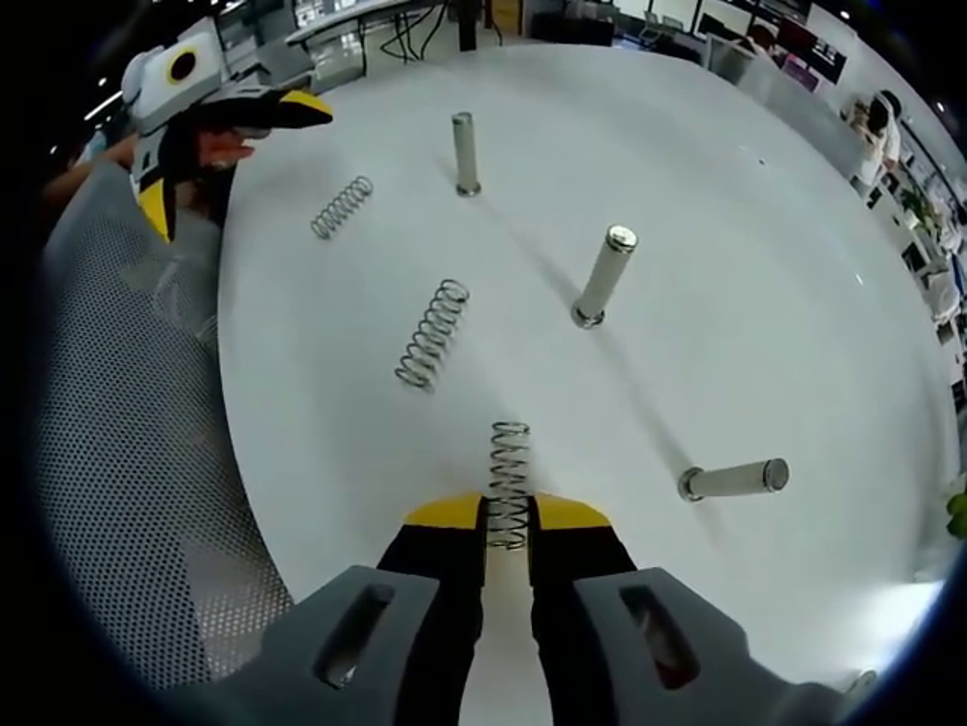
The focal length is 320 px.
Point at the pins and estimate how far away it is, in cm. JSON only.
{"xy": [605, 276], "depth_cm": 11.7}
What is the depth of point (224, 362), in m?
0.149
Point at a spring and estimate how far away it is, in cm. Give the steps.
Pixel: (508, 481)
Opposite edges: (488, 486), (529, 486)
Apparent size = 529 − 488 = 41 px
Real size ≈ 1.7 cm
Distance from the camera = focal length × real size / apparent size = 320 × 1.7 / 41 = 13.3 cm
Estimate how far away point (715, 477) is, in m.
0.099
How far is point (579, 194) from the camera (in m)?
0.192
